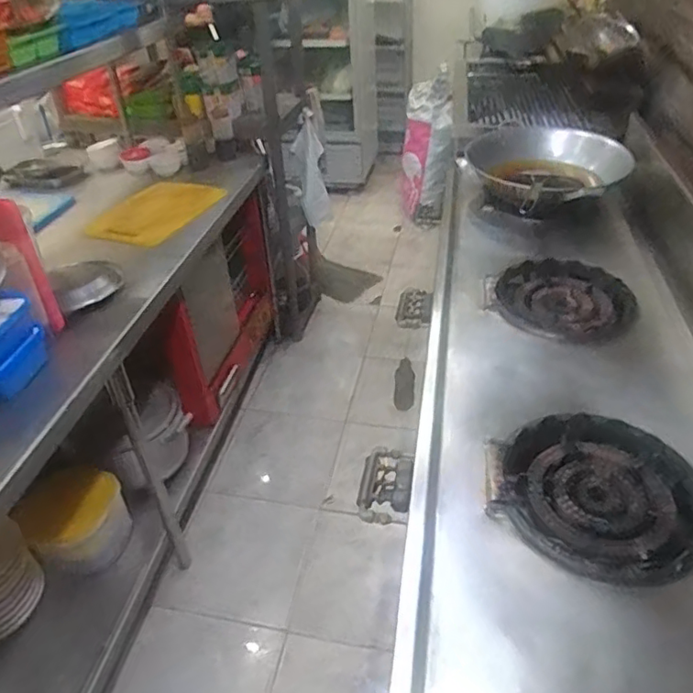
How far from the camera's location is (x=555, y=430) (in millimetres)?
1063

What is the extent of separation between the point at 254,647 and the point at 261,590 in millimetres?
167

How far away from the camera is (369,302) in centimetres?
274.8

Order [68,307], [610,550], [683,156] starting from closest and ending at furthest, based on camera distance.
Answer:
1. [610,550]
2. [68,307]
3. [683,156]

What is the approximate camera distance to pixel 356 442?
204.0 cm

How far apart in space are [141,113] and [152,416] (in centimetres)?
109.3

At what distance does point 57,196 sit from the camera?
5.999 ft

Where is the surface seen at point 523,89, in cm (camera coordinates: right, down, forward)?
(75.6, -109.6, 243.8)

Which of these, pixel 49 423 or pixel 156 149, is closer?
pixel 49 423

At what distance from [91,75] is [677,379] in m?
2.084

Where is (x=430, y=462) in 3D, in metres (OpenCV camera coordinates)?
(0.147, 0.204, 1.005)

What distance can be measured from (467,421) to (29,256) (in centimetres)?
91.1

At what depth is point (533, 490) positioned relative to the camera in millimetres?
971

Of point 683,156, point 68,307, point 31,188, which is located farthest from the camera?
point 31,188

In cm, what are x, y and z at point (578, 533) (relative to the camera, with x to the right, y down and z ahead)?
(36.6, 29.5, 90.1)

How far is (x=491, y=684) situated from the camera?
2.401 ft

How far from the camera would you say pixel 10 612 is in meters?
1.260

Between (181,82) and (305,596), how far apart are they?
65.94 inches

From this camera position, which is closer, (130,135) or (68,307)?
(68,307)

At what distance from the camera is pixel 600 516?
3.041 feet

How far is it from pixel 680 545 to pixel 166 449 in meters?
1.225

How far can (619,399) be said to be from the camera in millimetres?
1123

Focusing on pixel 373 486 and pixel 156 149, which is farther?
pixel 156 149
